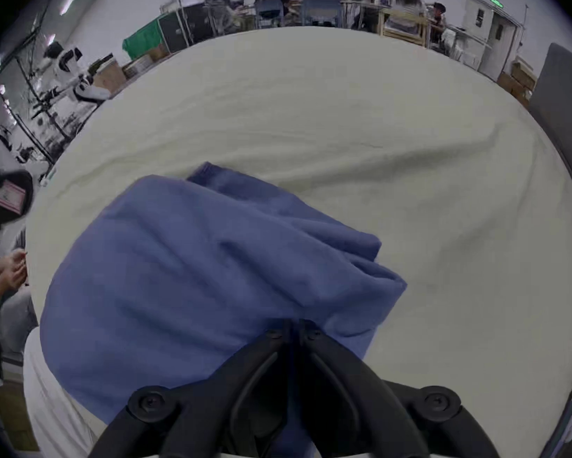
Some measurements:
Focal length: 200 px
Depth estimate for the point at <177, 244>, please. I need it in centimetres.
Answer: 16 cm.
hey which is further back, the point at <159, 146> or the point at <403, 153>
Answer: The point at <159, 146>.
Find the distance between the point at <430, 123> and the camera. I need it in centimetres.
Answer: 19 cm.
